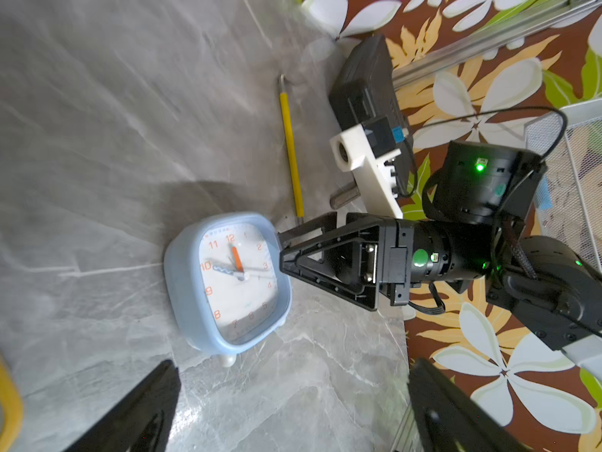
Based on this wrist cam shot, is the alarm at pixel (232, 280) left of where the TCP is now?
Yes.
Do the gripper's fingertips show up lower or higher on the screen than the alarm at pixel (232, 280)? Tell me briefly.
The gripper's fingertips are lower in the image.
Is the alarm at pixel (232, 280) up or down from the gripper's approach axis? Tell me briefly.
It's down.
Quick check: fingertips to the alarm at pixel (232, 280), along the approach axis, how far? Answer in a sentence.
The alarm at pixel (232, 280) lies ahead of the gripper tips, along the gripper axis, by 3.6 in.
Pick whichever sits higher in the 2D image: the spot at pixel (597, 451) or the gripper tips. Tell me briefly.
The gripper tips are higher in the 2D image.
